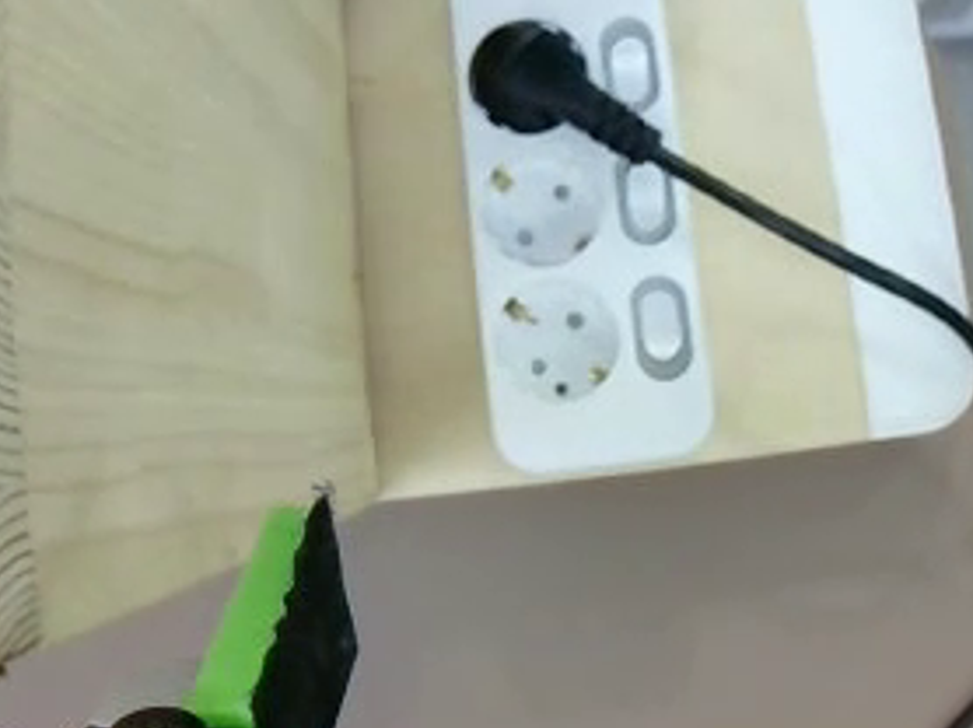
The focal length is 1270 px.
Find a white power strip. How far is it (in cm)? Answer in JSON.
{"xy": [586, 264], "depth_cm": 39.1}
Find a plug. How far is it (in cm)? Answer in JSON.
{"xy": [530, 85], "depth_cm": 39.5}
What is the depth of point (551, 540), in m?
0.462
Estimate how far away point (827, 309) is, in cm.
43.0
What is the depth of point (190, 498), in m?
0.216
